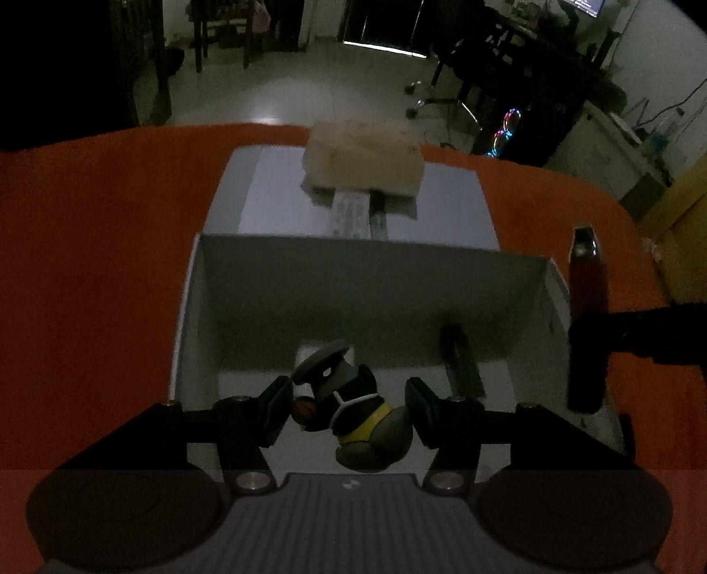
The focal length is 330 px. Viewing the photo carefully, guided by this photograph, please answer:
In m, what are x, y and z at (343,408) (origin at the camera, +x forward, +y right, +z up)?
(0.123, -0.005, -0.038)

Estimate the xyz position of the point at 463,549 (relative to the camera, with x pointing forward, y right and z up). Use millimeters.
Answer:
(41, 17, -39)

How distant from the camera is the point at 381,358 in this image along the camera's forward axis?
335 mm

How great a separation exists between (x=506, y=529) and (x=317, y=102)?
178.7cm

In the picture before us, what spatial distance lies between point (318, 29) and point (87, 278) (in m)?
2.762

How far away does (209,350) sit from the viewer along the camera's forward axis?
25.6 centimetres

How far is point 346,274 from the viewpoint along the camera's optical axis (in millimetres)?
283

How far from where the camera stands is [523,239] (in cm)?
47.3

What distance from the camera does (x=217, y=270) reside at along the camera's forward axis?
0.255 meters

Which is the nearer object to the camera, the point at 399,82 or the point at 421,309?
the point at 421,309

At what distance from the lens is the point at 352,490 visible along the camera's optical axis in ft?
0.190

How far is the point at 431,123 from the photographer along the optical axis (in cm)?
149.0

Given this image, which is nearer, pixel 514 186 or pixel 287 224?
pixel 287 224

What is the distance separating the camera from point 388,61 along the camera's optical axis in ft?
6.319

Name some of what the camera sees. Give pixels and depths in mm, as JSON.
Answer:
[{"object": "orange cloth", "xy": [87, 248], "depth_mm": 322}, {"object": "pale wrapped packet", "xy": [365, 161], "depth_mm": 385}, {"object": "dark stick", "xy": [460, 358], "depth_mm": 328}, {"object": "white remote", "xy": [348, 210], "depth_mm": 389}, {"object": "open white box", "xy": [367, 273], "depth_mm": 285}, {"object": "thin pen", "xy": [379, 217], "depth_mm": 403}]

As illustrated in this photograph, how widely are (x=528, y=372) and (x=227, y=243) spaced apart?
0.328 meters

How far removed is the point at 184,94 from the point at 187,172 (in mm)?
1520

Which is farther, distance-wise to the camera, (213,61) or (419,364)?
(213,61)
